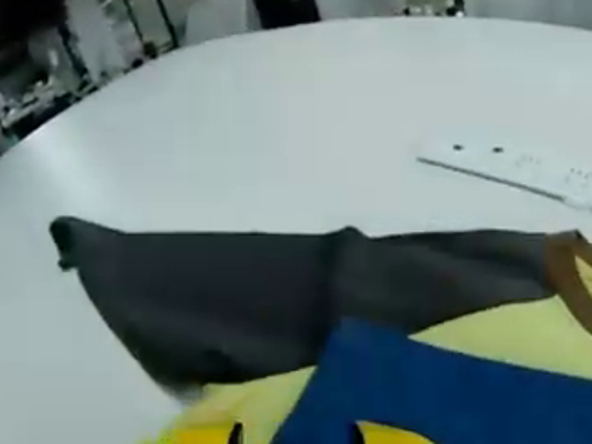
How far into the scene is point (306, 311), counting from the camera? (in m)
0.208 meters
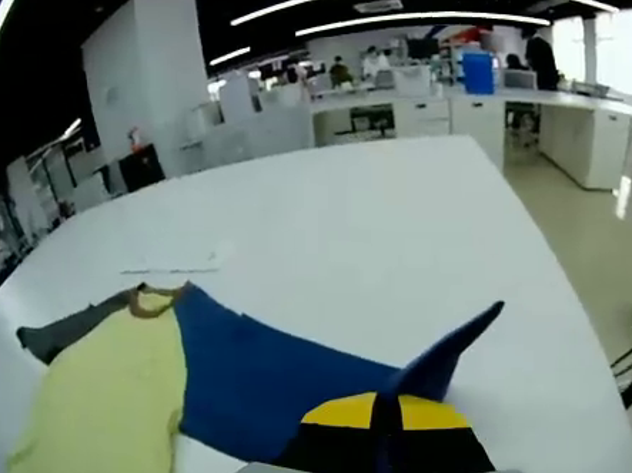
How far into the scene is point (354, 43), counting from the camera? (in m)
5.188 meters
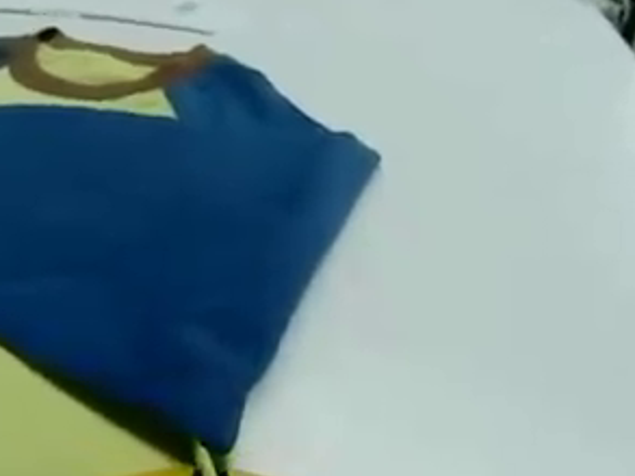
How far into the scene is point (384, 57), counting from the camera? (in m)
0.297 meters
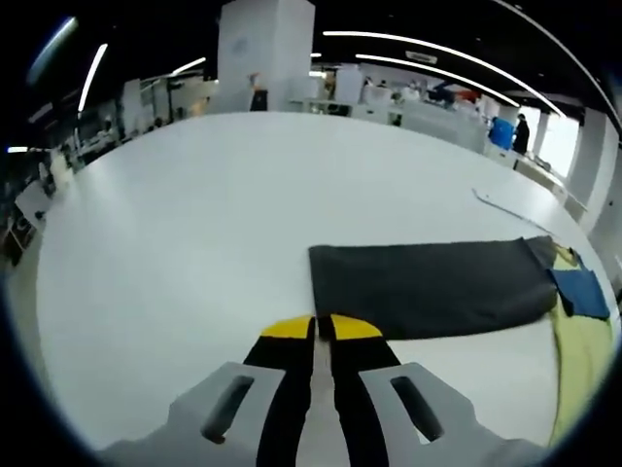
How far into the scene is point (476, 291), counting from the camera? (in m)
0.144 meters
